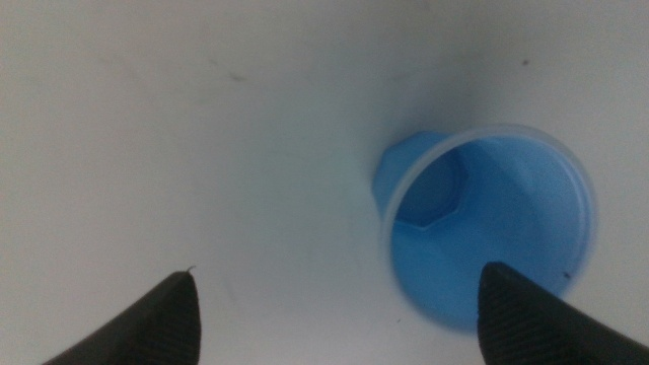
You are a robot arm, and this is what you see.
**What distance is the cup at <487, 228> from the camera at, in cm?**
20.8 cm.

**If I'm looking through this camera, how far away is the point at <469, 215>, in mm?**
219 mm.

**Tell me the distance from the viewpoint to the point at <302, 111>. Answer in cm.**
20.9 cm.

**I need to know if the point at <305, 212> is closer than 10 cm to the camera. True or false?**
False.

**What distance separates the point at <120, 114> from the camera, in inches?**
7.9 in.

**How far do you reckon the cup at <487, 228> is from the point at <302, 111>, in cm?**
9.9 cm.

